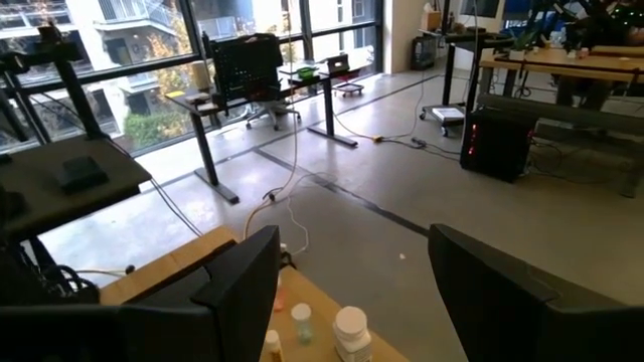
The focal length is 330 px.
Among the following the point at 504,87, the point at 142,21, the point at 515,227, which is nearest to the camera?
the point at 515,227

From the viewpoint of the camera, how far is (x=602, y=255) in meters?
1.89

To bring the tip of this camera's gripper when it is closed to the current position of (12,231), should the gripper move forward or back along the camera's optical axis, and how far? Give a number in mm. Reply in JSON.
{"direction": "forward", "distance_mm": 670}

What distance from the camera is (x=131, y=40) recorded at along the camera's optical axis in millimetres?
3263

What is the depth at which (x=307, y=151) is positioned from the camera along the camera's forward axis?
3.42 m

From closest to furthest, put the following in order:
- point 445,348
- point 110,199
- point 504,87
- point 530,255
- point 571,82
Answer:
point 110,199 → point 445,348 → point 530,255 → point 571,82 → point 504,87

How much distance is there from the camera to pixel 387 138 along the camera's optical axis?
352.4 centimetres

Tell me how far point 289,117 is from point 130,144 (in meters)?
1.87

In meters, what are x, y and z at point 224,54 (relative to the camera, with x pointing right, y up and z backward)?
(-0.732, 0.892, -2.283)

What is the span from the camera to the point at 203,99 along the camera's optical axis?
242.7cm

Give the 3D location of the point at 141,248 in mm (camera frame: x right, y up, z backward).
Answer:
(-1303, -466, -2250)

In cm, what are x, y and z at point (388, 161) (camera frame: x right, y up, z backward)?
(56.6, 19.2, -309.2)

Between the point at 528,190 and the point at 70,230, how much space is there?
3.54m

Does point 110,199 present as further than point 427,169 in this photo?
No

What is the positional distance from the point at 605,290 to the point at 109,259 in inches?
116.30

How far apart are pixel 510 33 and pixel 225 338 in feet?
11.92

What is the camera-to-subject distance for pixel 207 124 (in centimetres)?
406.4

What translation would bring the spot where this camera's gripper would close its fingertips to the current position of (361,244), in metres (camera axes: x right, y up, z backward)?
(0.203, -0.394, -2.027)

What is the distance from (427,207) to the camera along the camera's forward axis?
242.8 centimetres

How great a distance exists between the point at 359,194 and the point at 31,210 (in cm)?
207.2

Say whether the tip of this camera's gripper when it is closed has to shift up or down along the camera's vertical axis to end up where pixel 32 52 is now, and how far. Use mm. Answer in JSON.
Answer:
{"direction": "up", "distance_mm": 408}

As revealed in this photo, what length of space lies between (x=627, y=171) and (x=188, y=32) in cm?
427.5

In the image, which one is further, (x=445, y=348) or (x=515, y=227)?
(x=515, y=227)

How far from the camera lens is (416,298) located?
1748 mm

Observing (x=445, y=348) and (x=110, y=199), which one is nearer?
(x=110, y=199)

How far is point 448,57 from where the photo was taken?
3.49 metres

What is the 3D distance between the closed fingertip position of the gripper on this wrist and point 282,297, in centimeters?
49.0
